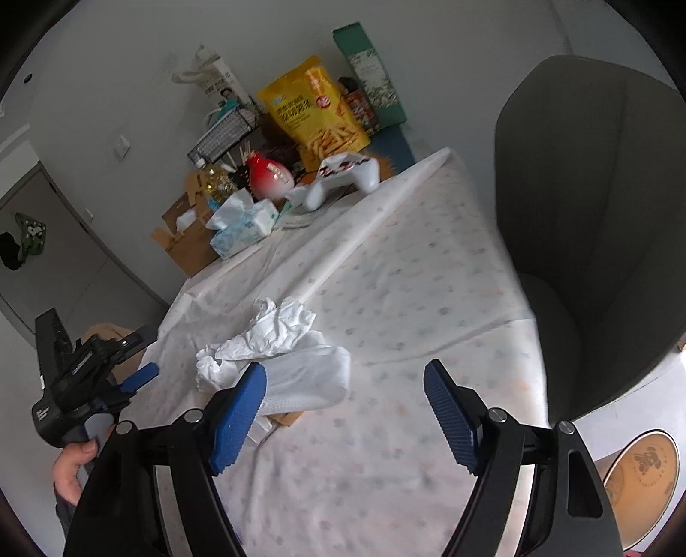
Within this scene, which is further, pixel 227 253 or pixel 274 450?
pixel 227 253

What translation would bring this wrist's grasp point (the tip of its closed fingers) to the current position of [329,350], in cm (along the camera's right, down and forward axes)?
(-1.2, 0.8, 7.4)

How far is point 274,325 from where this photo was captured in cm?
26.4

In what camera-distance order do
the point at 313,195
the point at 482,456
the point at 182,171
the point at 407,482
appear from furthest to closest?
the point at 182,171
the point at 313,195
the point at 407,482
the point at 482,456

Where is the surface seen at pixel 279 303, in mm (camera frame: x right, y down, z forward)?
(-78, 11, 315)

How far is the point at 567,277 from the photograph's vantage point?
14.71 inches

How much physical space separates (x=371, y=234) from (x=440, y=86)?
666 mm

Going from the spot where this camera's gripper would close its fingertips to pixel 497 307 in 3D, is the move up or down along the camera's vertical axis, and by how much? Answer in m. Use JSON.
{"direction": "up", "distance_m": 0.025}

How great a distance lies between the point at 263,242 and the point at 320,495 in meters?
0.422

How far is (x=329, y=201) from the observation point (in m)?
0.466

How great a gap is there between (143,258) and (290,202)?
4.512 ft

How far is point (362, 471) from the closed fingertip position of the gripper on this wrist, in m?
0.093

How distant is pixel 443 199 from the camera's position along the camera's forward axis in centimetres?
30.7

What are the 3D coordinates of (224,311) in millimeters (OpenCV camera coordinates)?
(-189, 29, 391)

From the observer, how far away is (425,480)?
5.17 inches

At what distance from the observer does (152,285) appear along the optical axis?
1495 millimetres

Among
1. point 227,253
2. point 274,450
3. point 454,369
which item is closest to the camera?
point 454,369

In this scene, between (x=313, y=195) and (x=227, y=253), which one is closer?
(x=313, y=195)

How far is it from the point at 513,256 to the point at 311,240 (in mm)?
462

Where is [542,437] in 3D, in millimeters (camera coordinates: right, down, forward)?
(68, 49, 60)

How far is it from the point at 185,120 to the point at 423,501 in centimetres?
118.1

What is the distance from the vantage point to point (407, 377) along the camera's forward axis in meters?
0.189

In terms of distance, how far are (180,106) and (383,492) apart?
3.859 feet

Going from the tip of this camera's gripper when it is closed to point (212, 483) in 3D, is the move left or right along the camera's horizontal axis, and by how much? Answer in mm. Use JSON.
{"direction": "left", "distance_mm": 35}

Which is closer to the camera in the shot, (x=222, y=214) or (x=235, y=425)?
(x=235, y=425)

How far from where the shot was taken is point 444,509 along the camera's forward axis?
0.112 meters

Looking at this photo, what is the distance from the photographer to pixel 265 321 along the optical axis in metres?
0.266
